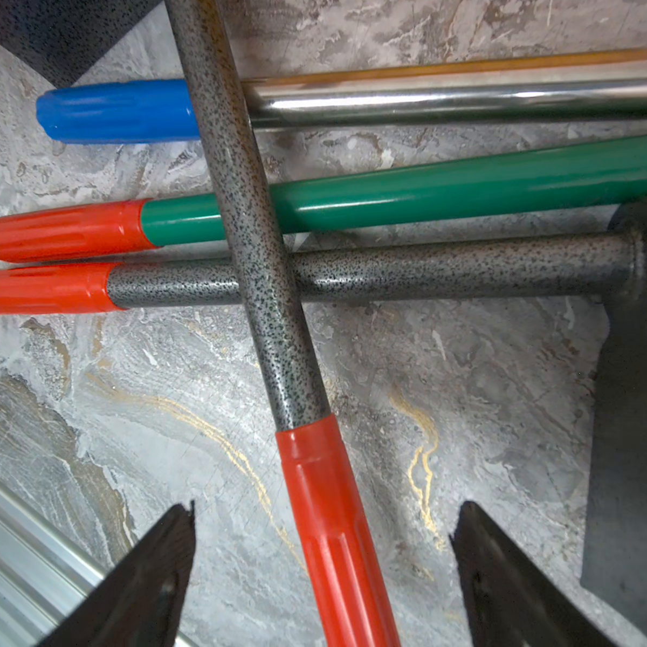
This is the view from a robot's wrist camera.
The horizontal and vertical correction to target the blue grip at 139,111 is 9.6 centimeters to the left and 9.4 centimeters up.
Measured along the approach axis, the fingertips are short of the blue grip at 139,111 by 14.4 centimeters.
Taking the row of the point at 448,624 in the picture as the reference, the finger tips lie above it.
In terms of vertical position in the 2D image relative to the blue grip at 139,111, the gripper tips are further down.
